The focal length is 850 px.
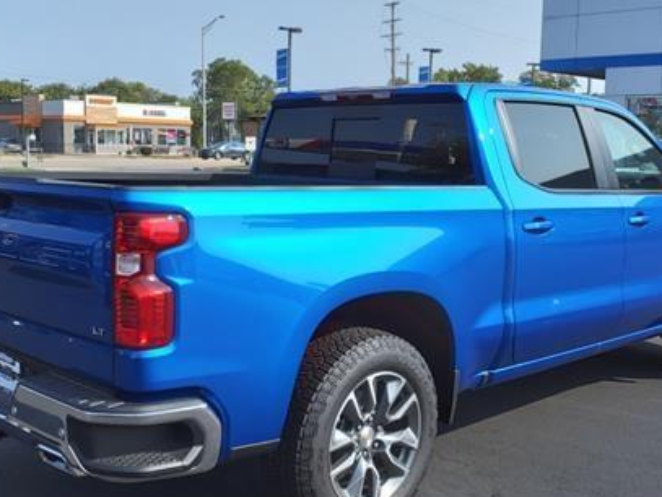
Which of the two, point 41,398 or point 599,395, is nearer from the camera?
point 41,398

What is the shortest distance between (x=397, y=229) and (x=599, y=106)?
2.06 metres

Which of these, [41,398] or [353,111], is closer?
[41,398]

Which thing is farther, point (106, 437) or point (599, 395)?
point (599, 395)

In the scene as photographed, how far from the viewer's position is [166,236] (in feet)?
9.06

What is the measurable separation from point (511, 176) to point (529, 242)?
33 cm

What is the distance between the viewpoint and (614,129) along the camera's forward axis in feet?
16.3

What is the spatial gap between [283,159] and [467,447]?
200cm

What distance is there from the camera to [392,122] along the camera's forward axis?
4.49m

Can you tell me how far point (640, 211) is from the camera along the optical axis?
4.81 meters

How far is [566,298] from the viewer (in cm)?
434

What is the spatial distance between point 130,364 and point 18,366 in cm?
76

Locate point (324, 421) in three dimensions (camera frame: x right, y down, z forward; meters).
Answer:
(-0.02, 0.65, 3.20)

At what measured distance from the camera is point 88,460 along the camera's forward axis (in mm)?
2842

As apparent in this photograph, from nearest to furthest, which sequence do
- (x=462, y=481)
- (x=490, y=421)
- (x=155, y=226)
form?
1. (x=155, y=226)
2. (x=462, y=481)
3. (x=490, y=421)

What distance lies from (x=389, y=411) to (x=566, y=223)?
4.77 ft

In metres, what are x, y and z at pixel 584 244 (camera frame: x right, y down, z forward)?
(1.32, -0.02, 4.39)

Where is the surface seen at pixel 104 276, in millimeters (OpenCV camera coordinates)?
(-744, 93, 2816)

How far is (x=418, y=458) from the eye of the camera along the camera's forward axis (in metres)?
3.64

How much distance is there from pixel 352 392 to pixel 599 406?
8.01 feet

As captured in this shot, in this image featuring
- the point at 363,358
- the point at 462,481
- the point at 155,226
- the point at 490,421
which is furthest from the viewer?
the point at 490,421

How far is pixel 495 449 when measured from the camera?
4.46 metres

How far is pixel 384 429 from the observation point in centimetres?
353
